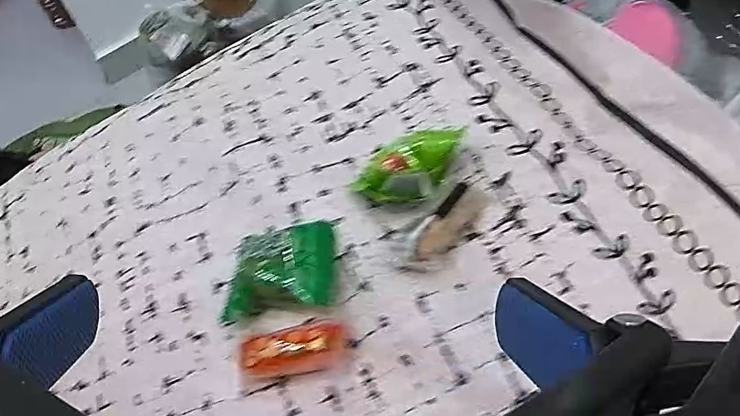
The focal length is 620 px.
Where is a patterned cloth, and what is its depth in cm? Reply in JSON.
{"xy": [261, 136], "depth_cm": 39.6}
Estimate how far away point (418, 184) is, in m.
0.305
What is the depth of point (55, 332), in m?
0.109
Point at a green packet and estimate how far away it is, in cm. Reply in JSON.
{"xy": [284, 267], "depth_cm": 29.4}
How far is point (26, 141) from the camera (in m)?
1.418
